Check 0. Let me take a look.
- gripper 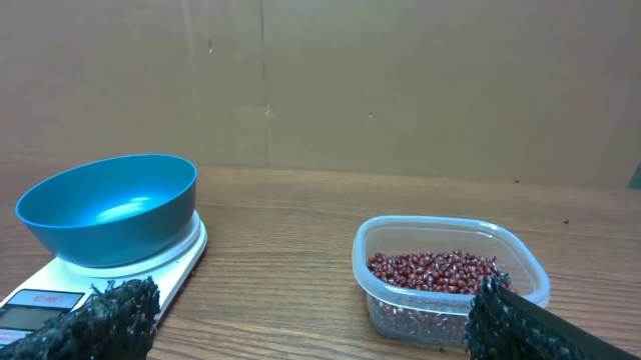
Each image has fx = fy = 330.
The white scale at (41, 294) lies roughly three hundred fifty-four millimetres from the fingertips.
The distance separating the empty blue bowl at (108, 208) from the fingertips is four hundred seven millimetres.
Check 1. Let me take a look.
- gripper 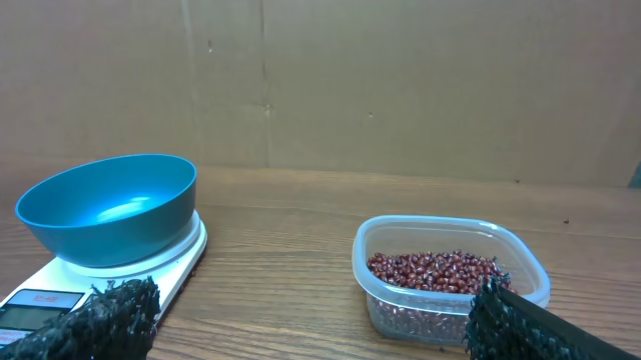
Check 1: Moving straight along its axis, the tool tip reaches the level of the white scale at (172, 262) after two hundred eight millimetres.
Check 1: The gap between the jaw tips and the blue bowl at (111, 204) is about four hundred eight millimetres.
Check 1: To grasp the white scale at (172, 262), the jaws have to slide left.
